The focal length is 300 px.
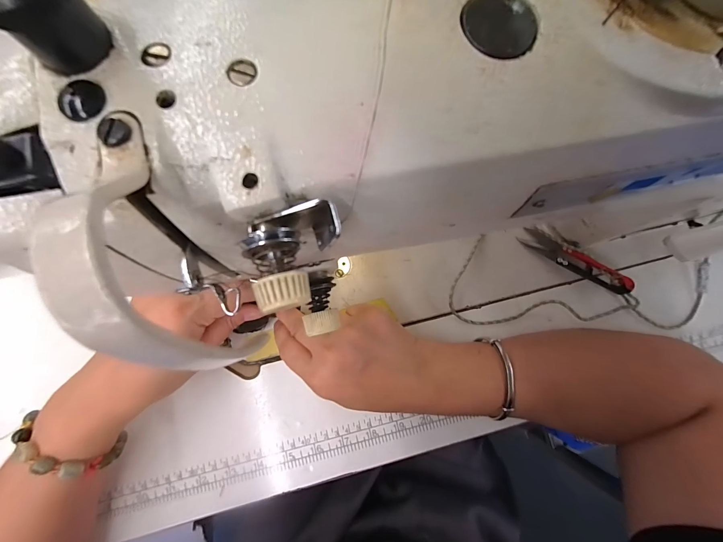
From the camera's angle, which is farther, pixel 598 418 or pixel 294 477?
pixel 294 477

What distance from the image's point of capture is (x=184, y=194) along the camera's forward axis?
7.9cm

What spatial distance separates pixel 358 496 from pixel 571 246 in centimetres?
36.0

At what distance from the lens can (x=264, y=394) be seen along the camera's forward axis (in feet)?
0.92

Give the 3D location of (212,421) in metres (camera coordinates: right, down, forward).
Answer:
(-0.134, 0.135, 0.274)

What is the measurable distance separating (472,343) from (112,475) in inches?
12.78

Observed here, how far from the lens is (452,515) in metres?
0.34

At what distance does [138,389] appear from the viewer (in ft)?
0.68

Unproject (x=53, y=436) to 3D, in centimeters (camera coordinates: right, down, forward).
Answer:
(-20.1, 10.8, 19.9)

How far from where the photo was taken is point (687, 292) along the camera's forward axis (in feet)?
0.97

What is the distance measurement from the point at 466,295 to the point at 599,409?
0.13m

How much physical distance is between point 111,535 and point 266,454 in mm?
141

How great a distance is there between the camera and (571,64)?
0.277 ft

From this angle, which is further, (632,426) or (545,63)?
(632,426)

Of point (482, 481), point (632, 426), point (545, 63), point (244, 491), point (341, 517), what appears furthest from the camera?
point (482, 481)

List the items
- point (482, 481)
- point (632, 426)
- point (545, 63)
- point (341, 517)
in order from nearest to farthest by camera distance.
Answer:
1. point (545, 63)
2. point (632, 426)
3. point (341, 517)
4. point (482, 481)

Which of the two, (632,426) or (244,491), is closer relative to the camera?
(632,426)

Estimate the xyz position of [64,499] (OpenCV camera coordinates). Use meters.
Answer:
(-0.209, 0.161, 0.215)

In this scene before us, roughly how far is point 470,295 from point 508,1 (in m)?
0.24

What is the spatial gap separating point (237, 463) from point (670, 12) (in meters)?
0.36

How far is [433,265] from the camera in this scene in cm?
30.1

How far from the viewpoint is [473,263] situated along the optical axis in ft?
0.98

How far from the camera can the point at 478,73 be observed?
0.08 m
